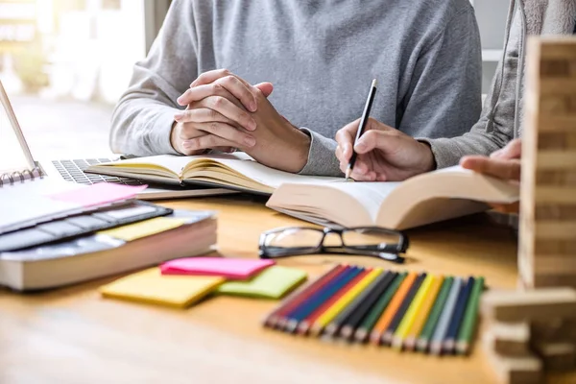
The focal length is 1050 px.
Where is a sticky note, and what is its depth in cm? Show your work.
Position in the image: (161, 288)
Edge pixels: (100, 288), (223, 280)
Apparent size = sqrt((223 - 100)^2 + (288 - 280)^2) = 123 px
Physical size: about 10.1 cm
Depth = focal length * physical size / apparent size = 1050 * 10.1 / 123 = 86.2 cm
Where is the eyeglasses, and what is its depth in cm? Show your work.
Position in the image: (326, 242)
Edge pixels: (261, 242), (407, 242)
Apparent size = 407 - 261 = 146 px
Physical size: about 14.0 cm
Depth = focal length * physical size / apparent size = 1050 * 14.0 / 146 = 100.7 cm
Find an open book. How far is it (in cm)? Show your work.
Position in the image: (395, 199)
Edge pixels: (266, 204), (517, 191)
Apparent size = sqrt((517 - 266)^2 + (204 - 191)^2) = 251 px
Physical size: about 24.7 cm
Depth = focal length * physical size / apparent size = 1050 * 24.7 / 251 = 103.3 cm
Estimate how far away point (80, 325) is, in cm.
81.3
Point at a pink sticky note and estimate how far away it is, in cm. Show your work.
Position in the image: (216, 267)
Edge pixels: (160, 267), (273, 264)
Apparent size = sqrt((273 - 160)^2 + (267 - 264)^2) = 113 px
Physical size: about 9.6 cm
Depth = focal length * physical size / apparent size = 1050 * 9.6 / 113 = 89.2 cm
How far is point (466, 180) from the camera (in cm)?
93.5
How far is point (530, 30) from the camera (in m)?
1.402
